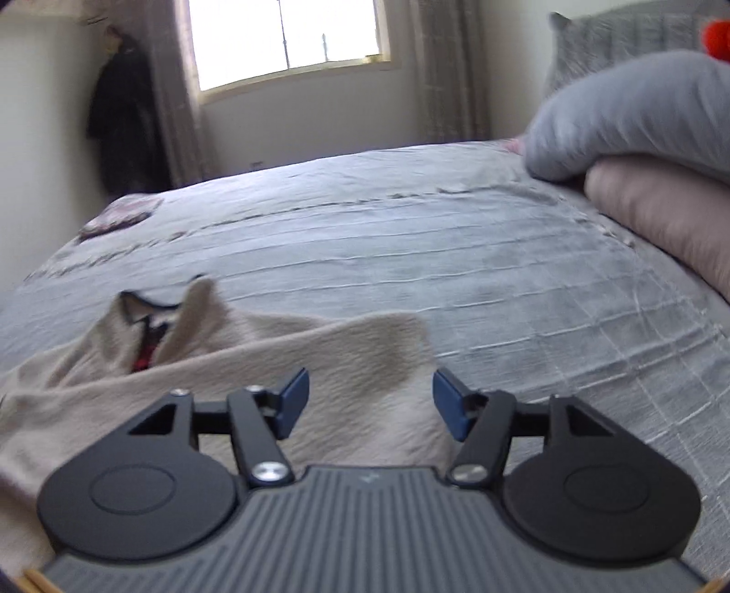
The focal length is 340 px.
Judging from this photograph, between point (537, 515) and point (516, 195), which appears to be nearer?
point (537, 515)

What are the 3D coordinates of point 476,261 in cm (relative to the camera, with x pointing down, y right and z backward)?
(-4.2, 13.5, -41.2)

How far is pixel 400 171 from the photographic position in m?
0.87

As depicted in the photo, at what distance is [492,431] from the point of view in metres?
0.07

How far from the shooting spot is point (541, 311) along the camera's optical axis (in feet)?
1.00

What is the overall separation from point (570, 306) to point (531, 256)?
115 mm

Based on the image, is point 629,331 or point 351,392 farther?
point 629,331

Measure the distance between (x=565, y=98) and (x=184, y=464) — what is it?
2.642 ft

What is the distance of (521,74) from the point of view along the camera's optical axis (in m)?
1.47

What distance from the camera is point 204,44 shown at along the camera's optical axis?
1.66 m

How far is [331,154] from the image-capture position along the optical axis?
2.12 meters

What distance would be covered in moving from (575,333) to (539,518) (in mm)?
282

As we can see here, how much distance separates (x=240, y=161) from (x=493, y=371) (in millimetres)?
2275

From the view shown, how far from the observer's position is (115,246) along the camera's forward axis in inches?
27.43

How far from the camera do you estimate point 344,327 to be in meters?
0.26

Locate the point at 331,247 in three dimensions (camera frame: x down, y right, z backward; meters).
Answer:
(-0.070, -0.055, -0.491)

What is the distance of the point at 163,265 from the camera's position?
0.53 meters

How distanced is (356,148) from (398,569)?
7.593 feet

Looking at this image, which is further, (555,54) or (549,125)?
(555,54)

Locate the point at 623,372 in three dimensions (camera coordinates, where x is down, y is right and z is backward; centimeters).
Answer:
(6.6, 21.4, -22.0)

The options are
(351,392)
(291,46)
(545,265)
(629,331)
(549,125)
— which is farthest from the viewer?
(291,46)

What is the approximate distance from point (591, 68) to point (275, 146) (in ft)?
6.23

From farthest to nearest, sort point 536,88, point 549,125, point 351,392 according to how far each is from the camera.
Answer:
point 536,88
point 549,125
point 351,392
